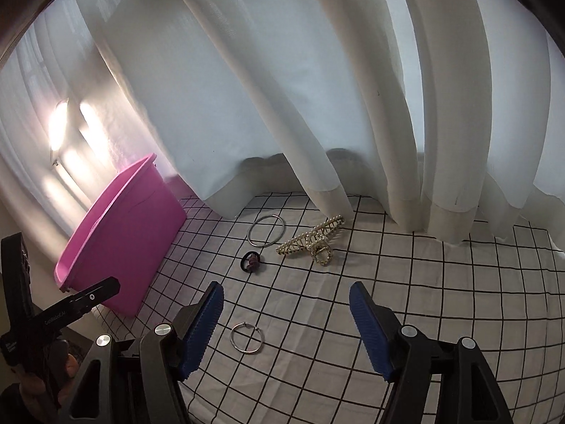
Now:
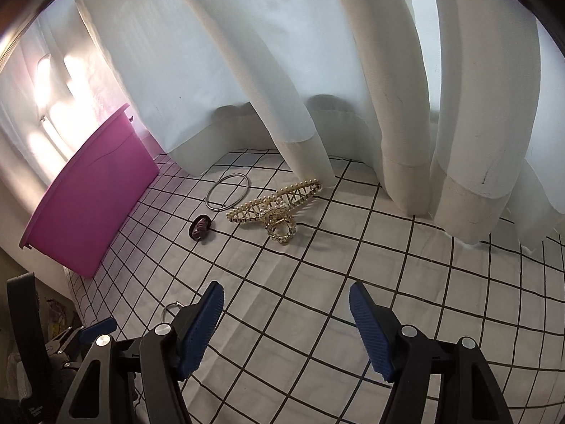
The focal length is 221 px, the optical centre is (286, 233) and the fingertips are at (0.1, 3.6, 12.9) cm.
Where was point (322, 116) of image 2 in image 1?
[338, 164]
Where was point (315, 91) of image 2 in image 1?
[332, 145]
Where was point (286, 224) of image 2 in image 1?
[326, 251]
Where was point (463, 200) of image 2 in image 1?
[445, 217]
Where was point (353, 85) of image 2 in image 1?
[362, 141]
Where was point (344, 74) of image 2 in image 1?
[355, 133]
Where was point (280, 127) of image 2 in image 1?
[313, 177]
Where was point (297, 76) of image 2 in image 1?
[319, 134]
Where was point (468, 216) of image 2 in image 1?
[450, 226]
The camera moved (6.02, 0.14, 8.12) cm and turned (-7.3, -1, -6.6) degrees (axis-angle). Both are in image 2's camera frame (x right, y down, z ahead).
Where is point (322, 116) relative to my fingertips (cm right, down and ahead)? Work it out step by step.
Same point in image 1: (338, 164)
Lens distortion: noticeable, but triangulation still works here
Without the rotation = (338, 164) rotated by (7.3, 1, 6.6) degrees = (354, 138)
Disparity in x = 354 - 322 = 32 px
Pixels from centre = 354 - 286 = 68 px
Depth = (focal length × move right - pixels from centre × move ahead) / disparity = (221 × 6.02 - 68 × 8.12) / 32 = (1330.42 - 552.16) / 32 = 778.26 / 32 = 24.3 cm
Right of the camera ≈ 4.4 cm
Down from the camera ≈ -14.4 cm
Offset = (right, down, depth) - fingertips = (4.4, -14.4, 24.3) - (0.1, 3.6, 12.9) = (4.3, -18.0, 11.4) cm
Between the fingers? no
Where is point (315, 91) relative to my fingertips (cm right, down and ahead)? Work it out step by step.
Same point in image 1: (332, 145)
Lens distortion: noticeable, but triangulation still works here
Without the rotation = (332, 145) rotated by (7.3, 1, 6.6) degrees = (351, 117)
Disparity in x = 351 - 315 = 36 px
Pixels from centre = 351 - 286 = 65 px
Depth = (focal length × move right - pixels from centre × move ahead) / disparity = (221 × 6.02 - 65 × 8.12) / 36 = (1330.42 - 527.8) / 36 = 802.62 / 36 = 22.3 cm
Right of the camera ≈ 3.4 cm
Down from the camera ≈ -16.9 cm
Offset = (right, down, depth) - fingertips = (3.4, -16.9, 22.3) - (0.1, 3.6, 12.9) = (3.3, -20.5, 9.4) cm
Between the fingers? no
